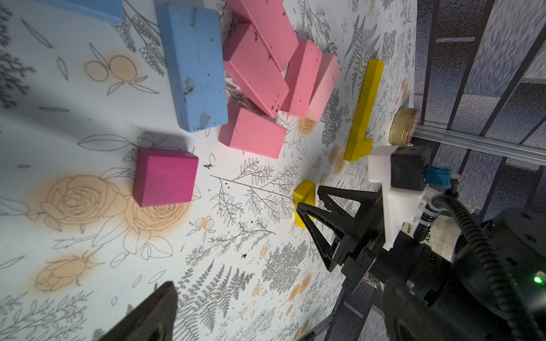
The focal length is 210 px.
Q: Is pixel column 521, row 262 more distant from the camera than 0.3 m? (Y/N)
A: N
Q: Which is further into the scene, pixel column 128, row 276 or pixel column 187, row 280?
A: pixel column 187, row 280
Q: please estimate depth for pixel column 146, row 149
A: 0.123 m
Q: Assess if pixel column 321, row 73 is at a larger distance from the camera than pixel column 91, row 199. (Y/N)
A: Y
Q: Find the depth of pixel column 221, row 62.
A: 0.128 m
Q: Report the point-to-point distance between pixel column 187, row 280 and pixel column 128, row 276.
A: 0.052 m
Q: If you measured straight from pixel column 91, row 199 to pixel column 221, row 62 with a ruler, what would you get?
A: 0.101 m
